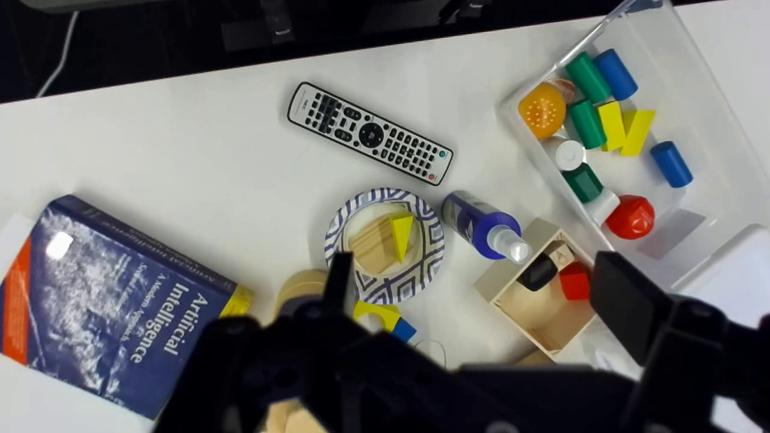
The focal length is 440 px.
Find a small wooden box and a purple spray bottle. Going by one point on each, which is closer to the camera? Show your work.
Small wooden box: pixel (544, 300), depth: about 64.3 cm
Purple spray bottle: pixel (478, 223), depth: about 46.7 cm
Compare the depths: 46.7 < 64.3
Answer: purple spray bottle
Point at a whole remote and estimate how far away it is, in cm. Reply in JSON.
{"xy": [371, 133], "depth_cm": 54.0}
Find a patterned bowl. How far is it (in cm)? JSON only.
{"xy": [385, 195], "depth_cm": 54.6}
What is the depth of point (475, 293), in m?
0.63
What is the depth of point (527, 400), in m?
0.09
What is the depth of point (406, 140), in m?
0.55
